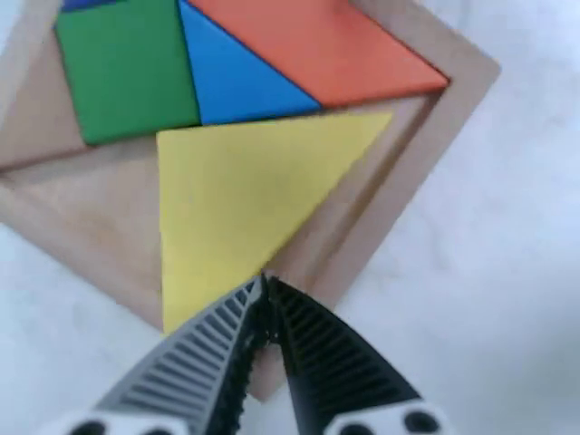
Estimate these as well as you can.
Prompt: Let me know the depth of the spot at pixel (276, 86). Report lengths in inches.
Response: 4.4

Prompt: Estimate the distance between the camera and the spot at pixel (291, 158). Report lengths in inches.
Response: 4.5

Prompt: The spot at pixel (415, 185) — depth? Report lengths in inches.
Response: 4.5

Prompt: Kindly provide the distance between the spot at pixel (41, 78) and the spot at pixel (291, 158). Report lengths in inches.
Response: 3.0

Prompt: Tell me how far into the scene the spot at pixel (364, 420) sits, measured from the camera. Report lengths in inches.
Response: 3.0

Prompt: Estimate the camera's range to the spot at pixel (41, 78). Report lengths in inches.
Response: 4.7

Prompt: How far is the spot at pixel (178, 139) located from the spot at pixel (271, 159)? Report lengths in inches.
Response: 1.1

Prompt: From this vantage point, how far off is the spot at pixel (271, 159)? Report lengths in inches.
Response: 4.6

